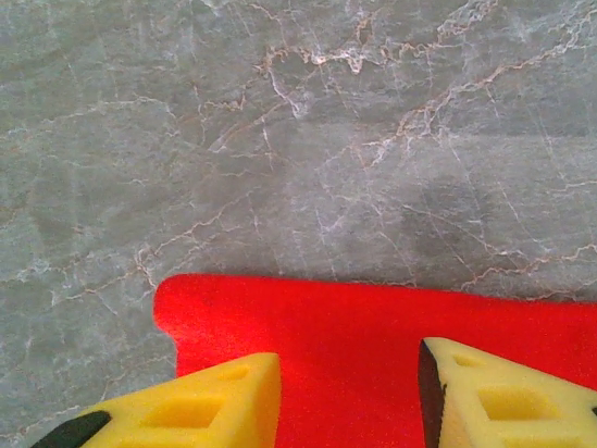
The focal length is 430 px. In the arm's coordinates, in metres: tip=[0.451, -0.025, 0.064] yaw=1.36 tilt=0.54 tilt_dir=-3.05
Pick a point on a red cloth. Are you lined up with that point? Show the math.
Red cloth: at (346, 338)
Spot straight below the gripper: (372, 321)
Error right in the image ≈ -0.009 m
Error up in the image ≈ -0.006 m
Image right, in the arm's axes = (cos(yaw), sin(yaw)) = (cos(1.36), sin(1.36)) = (0.209, 0.978)
Image up, in the arm's axes = (-sin(yaw), cos(yaw)) = (-0.978, 0.209)
Move = error right * image right + error up * image up = -0.009 * (0.209, 0.978) + (-0.006) * (-0.978, 0.209) = (0.004, -0.010) m
Goal = tip + move = (0.451, -0.025) + (0.004, -0.010) = (0.455, -0.035) m
Distance to move = sqrt(0.004^2 + (-0.010)^2) = 0.011 m
Lined up (within 0.02 m)? 0.011 < 0.02, so yes
